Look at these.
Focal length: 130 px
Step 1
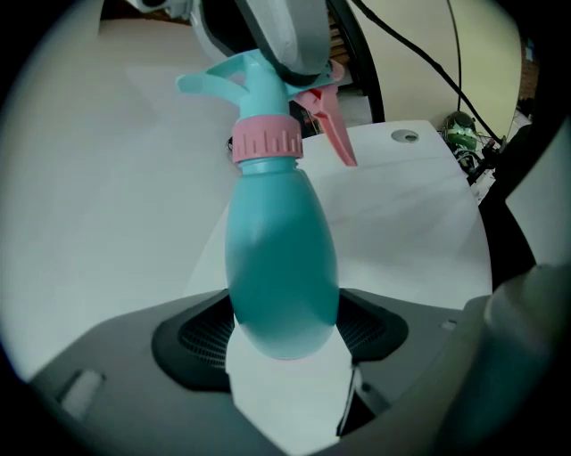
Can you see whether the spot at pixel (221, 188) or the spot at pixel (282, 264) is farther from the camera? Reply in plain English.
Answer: The spot at pixel (221, 188) is the farther one.
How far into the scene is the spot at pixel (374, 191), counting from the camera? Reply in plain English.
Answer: Around 20.0 cm.
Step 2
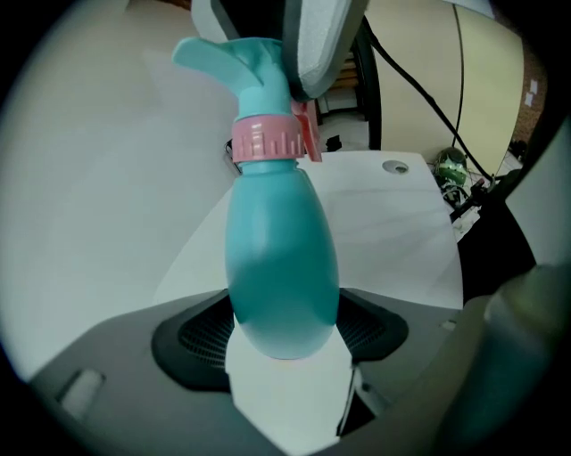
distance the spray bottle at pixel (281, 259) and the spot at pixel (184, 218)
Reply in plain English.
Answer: 113.7 cm
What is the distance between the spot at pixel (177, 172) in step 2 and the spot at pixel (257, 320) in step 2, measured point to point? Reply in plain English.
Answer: I'd say 113.8 cm.
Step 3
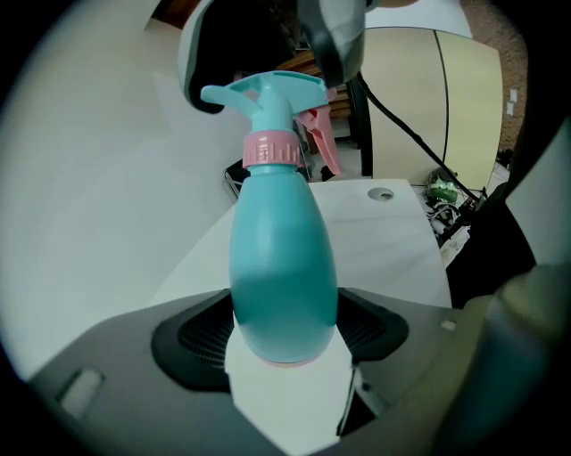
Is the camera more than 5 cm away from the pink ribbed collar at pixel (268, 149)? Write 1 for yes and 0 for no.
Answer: 1
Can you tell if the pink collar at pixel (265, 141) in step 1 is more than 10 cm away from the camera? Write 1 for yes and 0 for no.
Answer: 0
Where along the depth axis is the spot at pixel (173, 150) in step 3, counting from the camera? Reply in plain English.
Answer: That's 76.0 cm.
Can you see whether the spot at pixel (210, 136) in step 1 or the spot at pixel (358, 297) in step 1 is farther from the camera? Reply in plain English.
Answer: The spot at pixel (210, 136) in step 1 is further away.
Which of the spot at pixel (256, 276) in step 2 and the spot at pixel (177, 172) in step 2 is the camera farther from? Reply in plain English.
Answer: My answer is the spot at pixel (177, 172) in step 2.
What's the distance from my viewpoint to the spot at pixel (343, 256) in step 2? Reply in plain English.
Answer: It's 18.7 cm away.
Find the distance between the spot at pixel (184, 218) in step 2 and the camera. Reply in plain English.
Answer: It's 88.2 cm away.
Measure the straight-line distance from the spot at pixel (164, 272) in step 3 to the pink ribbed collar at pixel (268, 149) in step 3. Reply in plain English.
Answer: I'd say 119.9 cm.
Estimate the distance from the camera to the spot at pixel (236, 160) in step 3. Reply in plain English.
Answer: Maybe 130.5 cm.
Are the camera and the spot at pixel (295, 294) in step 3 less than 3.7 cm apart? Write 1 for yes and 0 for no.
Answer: 0
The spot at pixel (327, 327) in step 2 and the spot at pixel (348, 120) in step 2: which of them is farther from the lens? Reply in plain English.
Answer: The spot at pixel (348, 120) in step 2, I'd say.
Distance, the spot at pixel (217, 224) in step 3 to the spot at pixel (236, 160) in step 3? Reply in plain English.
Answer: It comes to 111.2 cm.
